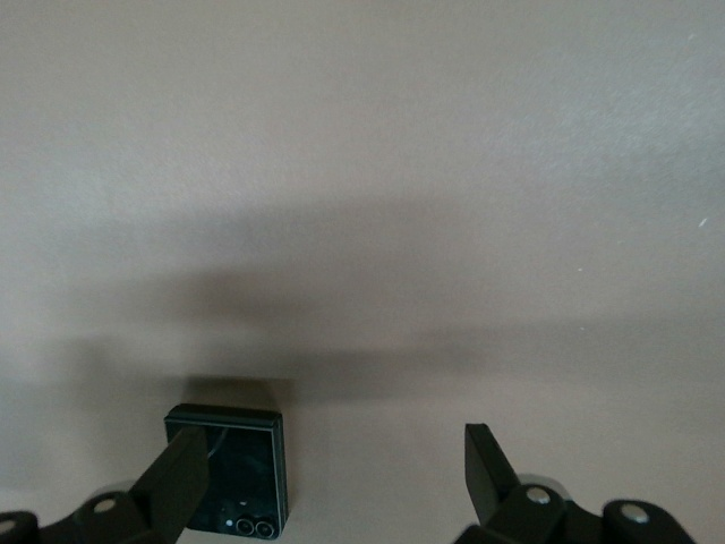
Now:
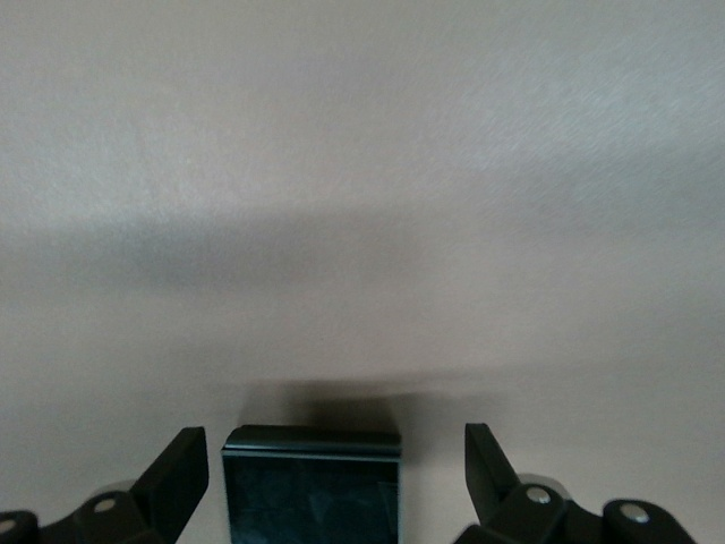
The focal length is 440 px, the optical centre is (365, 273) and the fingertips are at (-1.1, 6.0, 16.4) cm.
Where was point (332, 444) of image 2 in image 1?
[234, 418]
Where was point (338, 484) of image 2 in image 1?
[235, 444]
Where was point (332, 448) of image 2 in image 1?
[233, 420]
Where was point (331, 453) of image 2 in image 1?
[231, 424]
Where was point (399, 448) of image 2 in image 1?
[276, 422]
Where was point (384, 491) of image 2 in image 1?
[262, 451]
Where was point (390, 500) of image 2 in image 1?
[267, 459]
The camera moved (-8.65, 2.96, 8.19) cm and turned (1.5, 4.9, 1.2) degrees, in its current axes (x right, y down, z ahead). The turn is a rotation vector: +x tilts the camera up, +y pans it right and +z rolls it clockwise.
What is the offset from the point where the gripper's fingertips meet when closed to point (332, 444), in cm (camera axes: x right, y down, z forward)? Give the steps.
Same point in image 1: (234, 418)
Lens distortion: small
Without the rotation = (234, 418) rotated by (-1.5, -4.9, -1.2) degrees = (194, 439)
Shift in x = 194 − 332 = -138 px
Pixels from centre = 194 − 365 = -171 px
Depth = (focal length × move right − pixels from centre × move ahead) ÷ shift = (440 × (-8.65) − (-171) × 8.19) ÷ (-138) = (-3806 − (-1400.49)) ÷ (-138) = -2405.51 ÷ (-138) = 17.4 cm
Right of the camera = (x − centre x) × depth ÷ focal length = (332 − 365) × 17.4 ÷ 440 = -1.3 cm
Down from the camera = (y − centre y) × depth ÷ focal length = (444 − 273) × 17.4 ÷ 440 = 6.8 cm
From the fingertips = (right, down, depth) − fingertips = (-1.3, 6.8, 17.4) − (-1.1, 6.0, 16.4) = (-0.2, 0.8, 1.0) cm
Between the fingers? maybe
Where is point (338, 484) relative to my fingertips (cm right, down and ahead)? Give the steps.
Same point in image 1: (235, 444)
Lens distortion: small
Without the rotation = (235, 444) rotated by (-1.5, -4.9, -1.2) degrees = (195, 466)
Shift in x = 195 − 338 = -143 px
Pixels from centre = 195 − 365 = -170 px
Depth = (focal length × move right − pixels from centre × move ahead) ÷ shift = (440 × (-8.65) − (-170) × 8.19) ÷ (-143) = (-3806 − (-1392.3)) ÷ (-143) = -2413.7 ÷ (-143) = 16.9 cm
Right of the camera = (x − centre x) × depth ÷ focal length = (338 − 365) × 16.9 ÷ 440 = -1.0 cm
Down from the camera = (y − centre y) × depth ÷ focal length = (484 − 273) × 16.9 ÷ 440 = 8.1 cm
From the fingertips = (right, down, depth) − fingertips = (-1.0, 8.1, 16.9) − (-1.1, 6.0, 16.4) = (0.1, 2.1, 0.5) cm
Between the fingers? no
